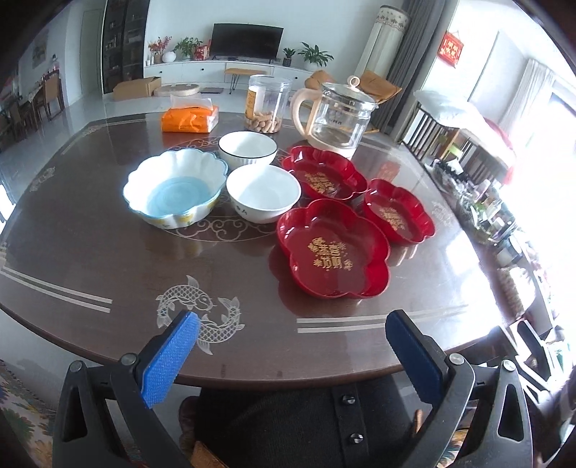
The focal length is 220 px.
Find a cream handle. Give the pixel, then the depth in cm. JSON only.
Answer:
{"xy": [295, 109], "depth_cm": 47.6}

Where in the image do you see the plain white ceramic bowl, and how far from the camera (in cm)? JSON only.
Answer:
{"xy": [264, 193], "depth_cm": 36.0}

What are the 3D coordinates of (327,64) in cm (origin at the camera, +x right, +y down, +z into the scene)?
(45.2, -231.8, 206.3)

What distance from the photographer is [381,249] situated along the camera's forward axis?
1.100 feet

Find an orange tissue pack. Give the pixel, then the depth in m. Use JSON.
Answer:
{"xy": [190, 117], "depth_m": 0.453}

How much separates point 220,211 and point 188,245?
82 mm

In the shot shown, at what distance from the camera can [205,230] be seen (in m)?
0.32

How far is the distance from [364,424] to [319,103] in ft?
2.12

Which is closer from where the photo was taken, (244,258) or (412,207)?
(244,258)

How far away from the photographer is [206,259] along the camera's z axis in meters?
0.29

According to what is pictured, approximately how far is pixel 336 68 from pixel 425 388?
3.16m

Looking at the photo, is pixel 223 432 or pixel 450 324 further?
pixel 450 324

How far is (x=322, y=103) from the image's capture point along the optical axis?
46.1 cm

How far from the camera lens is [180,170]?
359 millimetres

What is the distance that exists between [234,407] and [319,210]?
31.7 cm

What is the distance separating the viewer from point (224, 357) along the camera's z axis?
0.22 meters

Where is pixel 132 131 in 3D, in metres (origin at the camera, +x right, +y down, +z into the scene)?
(-0.455, -0.332, 0.449)

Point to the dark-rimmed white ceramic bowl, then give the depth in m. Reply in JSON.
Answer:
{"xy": [247, 148], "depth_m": 0.422}

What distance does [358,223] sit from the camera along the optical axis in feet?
1.18

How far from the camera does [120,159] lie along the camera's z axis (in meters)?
0.37

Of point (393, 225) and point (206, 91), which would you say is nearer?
point (393, 225)
